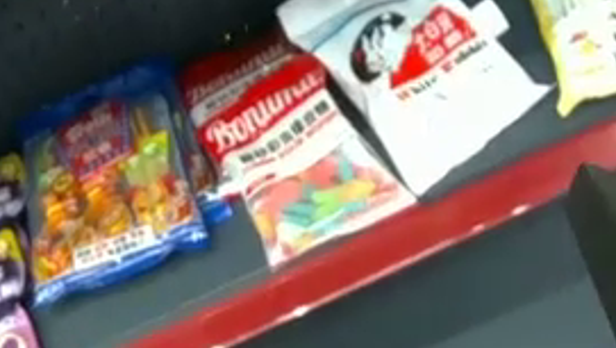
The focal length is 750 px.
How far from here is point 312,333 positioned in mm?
980

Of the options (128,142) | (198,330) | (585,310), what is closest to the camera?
(198,330)

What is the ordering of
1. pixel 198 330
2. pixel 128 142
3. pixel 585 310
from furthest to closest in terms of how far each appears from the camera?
pixel 585 310, pixel 128 142, pixel 198 330

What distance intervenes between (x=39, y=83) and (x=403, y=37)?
36.2cm

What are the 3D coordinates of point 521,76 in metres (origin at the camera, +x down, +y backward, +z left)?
(-0.076, -0.628, -0.168)

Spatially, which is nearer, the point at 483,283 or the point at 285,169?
the point at 285,169

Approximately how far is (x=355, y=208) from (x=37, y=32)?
1.170ft

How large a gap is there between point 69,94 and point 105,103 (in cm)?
6.2

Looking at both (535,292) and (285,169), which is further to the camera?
(535,292)

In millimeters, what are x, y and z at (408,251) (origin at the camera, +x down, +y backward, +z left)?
(63, -608, -77)

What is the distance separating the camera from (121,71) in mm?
748

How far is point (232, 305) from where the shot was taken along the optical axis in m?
0.593

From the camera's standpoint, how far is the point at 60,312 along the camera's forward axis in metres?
0.622

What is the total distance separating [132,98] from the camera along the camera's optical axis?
720 millimetres

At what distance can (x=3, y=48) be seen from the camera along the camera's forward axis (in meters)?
0.707

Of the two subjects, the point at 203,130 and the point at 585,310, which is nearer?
the point at 203,130

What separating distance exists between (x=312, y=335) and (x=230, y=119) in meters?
0.421

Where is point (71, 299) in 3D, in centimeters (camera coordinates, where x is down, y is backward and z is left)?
(10.9, -62.6, 20.5)

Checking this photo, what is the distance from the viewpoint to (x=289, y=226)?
60.3 centimetres

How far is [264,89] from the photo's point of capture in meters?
0.664

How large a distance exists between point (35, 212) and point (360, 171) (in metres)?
0.297

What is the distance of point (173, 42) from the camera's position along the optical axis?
2.504 ft

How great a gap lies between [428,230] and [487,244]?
41.3 centimetres
